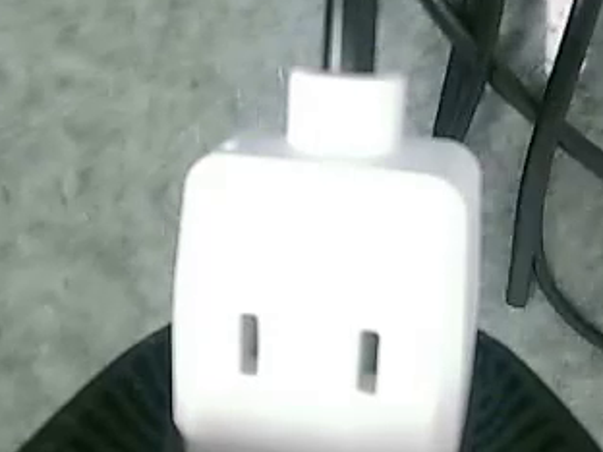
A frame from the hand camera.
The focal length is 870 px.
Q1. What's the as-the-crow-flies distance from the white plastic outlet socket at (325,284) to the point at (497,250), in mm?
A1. Approximately 122 millimetres

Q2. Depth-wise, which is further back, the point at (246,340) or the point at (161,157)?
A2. The point at (161,157)

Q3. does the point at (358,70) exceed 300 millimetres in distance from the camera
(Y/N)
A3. N

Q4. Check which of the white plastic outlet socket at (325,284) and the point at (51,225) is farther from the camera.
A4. The point at (51,225)

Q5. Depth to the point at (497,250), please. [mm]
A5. Approximately 214 millimetres

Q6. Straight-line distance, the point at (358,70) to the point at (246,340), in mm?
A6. Approximately 35 millimetres

